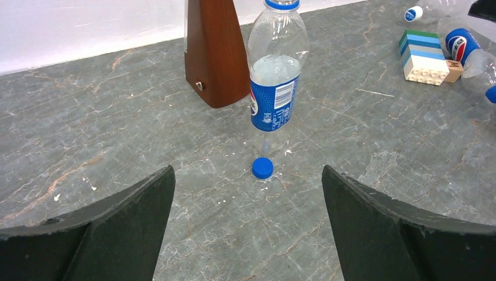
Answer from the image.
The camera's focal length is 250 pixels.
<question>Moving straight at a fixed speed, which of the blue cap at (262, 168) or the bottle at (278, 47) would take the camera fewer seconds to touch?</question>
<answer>the bottle</answer>
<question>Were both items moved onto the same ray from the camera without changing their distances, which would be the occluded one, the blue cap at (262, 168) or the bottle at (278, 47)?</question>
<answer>the blue cap</answer>
